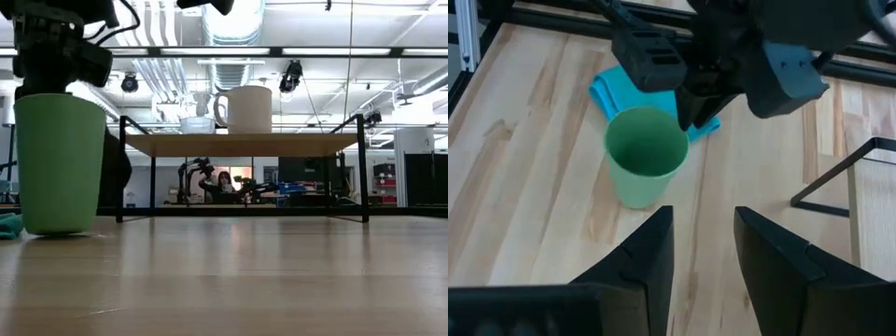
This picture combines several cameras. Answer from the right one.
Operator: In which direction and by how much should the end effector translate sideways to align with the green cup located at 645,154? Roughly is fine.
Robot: 0.06 m to the left
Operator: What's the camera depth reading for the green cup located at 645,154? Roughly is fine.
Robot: about 0.39 m
